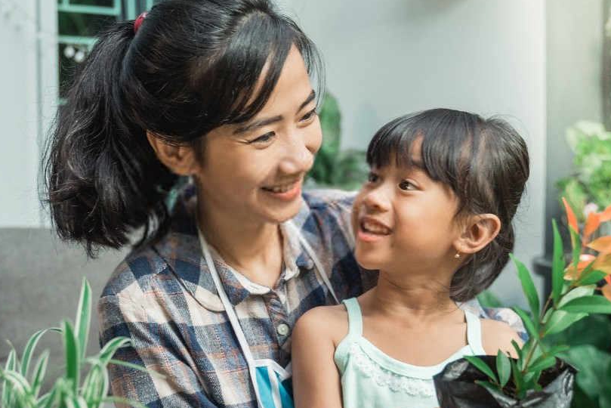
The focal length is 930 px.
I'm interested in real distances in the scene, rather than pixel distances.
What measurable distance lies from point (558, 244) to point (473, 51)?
2.75m

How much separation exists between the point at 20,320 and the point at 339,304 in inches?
64.5

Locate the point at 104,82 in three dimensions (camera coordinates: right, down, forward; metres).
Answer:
(-0.28, -0.17, 1.30)

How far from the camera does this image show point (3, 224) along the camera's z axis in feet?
12.0

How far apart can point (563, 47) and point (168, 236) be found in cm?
230

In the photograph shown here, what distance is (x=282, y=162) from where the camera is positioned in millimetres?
1196

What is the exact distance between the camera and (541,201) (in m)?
3.31

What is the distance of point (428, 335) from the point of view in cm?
120

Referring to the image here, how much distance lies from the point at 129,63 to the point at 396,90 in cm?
264

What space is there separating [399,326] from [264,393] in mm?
203

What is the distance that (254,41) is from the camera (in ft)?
3.95

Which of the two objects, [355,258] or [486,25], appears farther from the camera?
[486,25]

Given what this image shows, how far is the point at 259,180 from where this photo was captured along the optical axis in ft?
3.94

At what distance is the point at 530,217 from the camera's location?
10.6 feet

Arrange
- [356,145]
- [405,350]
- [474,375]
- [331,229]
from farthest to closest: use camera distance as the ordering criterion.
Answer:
[356,145], [331,229], [405,350], [474,375]

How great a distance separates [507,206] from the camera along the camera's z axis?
1.22m

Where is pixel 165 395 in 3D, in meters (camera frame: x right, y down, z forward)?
(-0.18, 0.25, 1.20)

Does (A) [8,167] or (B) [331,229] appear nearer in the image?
(B) [331,229]

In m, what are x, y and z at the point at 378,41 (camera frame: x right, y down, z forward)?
(0.30, -0.67, 3.89)

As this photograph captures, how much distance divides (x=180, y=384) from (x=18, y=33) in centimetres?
282

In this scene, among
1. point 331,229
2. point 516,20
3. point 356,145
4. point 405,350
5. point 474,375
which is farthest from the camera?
point 356,145

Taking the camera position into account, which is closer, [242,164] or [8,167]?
[242,164]

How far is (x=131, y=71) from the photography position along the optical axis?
1262 millimetres
